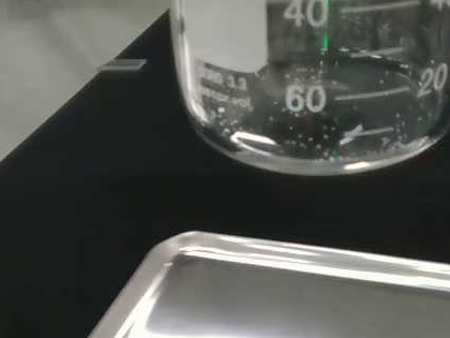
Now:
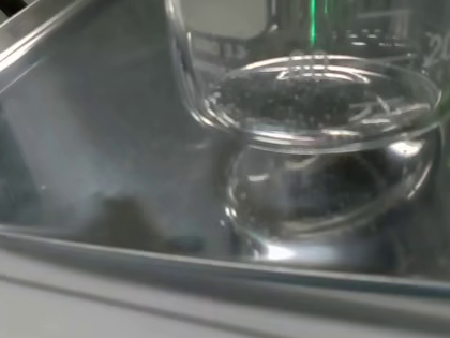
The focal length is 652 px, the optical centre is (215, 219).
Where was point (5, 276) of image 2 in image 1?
out of view
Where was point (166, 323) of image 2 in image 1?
out of view
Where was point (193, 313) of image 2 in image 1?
out of view
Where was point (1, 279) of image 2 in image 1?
out of view
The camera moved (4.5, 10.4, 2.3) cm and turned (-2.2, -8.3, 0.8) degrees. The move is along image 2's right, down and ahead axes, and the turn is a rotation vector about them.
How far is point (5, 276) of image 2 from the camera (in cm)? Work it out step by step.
Same point in image 1: out of view, so can't triangulate
Estimated depth ≈ 13.5 cm
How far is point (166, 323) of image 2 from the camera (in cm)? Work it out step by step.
Same point in image 1: out of view, so can't triangulate
Estimated depth ≈ 11.2 cm
